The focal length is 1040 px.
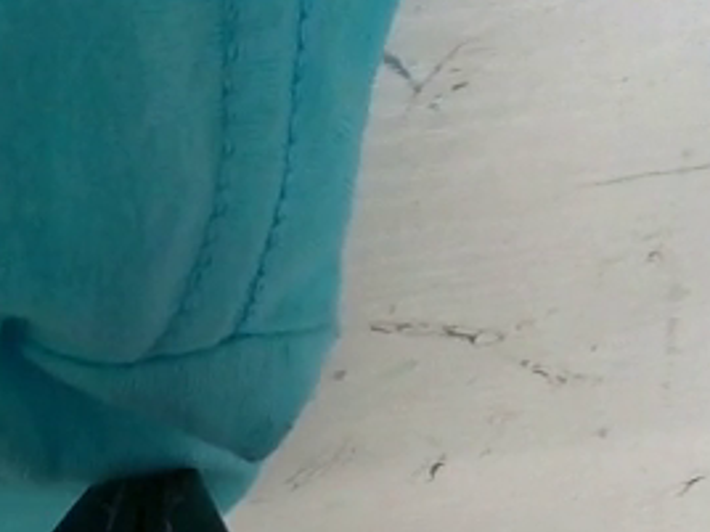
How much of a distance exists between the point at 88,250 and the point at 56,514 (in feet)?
0.189

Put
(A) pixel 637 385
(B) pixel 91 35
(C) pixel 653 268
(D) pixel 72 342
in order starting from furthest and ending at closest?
1. (A) pixel 637 385
2. (C) pixel 653 268
3. (D) pixel 72 342
4. (B) pixel 91 35

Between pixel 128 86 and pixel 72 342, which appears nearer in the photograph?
pixel 128 86

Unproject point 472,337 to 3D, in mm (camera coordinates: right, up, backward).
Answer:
(15, -9, -138)

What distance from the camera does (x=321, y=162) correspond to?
10.5 cm

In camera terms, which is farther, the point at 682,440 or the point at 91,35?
the point at 682,440

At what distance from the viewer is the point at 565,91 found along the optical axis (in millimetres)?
109

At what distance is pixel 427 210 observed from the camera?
117 mm

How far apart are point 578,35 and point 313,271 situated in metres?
0.036

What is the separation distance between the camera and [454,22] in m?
0.099

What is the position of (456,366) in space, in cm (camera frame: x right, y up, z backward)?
(1.3, -1.4, -14.3)

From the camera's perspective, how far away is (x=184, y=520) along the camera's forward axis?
0.110 m

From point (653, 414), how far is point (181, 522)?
0.084 metres

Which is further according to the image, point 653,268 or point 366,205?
point 653,268

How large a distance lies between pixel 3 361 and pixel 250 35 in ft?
0.161

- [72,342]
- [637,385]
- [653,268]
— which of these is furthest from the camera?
[637,385]

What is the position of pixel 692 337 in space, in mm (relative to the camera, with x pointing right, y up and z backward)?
(45, -10, -150)

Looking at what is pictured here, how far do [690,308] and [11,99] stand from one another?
9.3cm

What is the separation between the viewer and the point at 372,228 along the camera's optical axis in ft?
0.386

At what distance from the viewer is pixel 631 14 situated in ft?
0.339

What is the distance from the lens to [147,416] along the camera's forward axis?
0.127m

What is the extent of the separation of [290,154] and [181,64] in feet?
0.051

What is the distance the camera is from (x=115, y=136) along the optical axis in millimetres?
96
